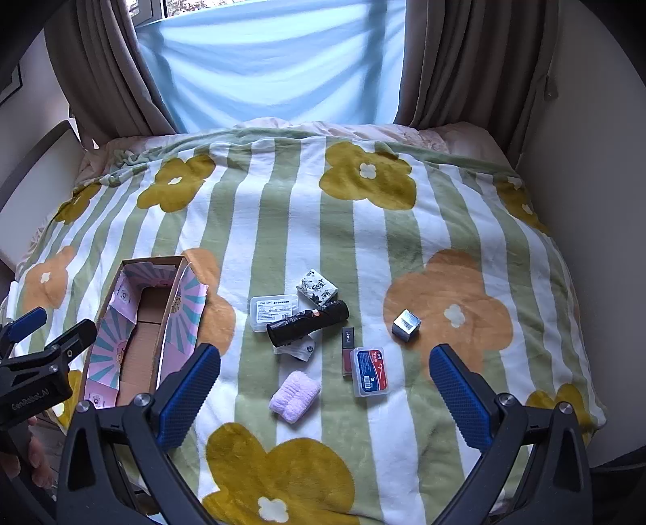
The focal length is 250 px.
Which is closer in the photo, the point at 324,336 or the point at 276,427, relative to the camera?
the point at 276,427

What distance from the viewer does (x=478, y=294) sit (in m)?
0.460

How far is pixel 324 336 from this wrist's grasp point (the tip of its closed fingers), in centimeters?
32.3

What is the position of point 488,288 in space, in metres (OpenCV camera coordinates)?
(0.370, 0.031, 0.462)

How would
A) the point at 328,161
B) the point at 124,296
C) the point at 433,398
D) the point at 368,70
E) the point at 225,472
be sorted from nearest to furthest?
1. the point at 225,472
2. the point at 433,398
3. the point at 124,296
4. the point at 328,161
5. the point at 368,70

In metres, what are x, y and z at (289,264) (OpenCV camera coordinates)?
(-0.071, -0.021, 0.516)

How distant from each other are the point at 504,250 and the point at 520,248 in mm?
54

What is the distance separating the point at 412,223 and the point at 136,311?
652mm

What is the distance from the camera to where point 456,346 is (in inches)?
15.99

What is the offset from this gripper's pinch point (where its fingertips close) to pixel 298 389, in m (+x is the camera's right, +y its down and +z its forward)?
(-0.040, 0.142, 0.224)

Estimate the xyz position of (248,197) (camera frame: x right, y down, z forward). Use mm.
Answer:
(-187, -193, 575)

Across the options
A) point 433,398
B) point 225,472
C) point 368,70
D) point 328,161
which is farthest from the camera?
point 368,70

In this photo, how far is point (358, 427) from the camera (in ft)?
1.088

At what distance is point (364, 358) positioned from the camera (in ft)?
1.247

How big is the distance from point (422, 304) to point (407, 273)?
0.072 m

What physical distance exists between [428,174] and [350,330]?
1.585 feet

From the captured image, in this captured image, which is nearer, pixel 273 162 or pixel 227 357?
pixel 227 357

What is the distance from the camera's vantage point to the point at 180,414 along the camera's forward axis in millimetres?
72

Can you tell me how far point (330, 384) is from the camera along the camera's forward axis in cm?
39.1

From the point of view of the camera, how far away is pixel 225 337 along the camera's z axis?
1.419 feet

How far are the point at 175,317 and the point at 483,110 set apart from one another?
1.171m

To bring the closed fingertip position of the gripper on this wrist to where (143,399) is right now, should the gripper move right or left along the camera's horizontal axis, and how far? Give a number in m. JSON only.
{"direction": "left", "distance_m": 0.069}

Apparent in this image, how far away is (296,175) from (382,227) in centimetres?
28.4

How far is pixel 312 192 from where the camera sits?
0.570 meters

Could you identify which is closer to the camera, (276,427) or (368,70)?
(276,427)

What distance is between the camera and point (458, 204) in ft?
1.745

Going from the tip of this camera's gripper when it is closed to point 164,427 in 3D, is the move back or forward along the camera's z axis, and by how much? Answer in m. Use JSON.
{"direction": "back", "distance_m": 0.069}
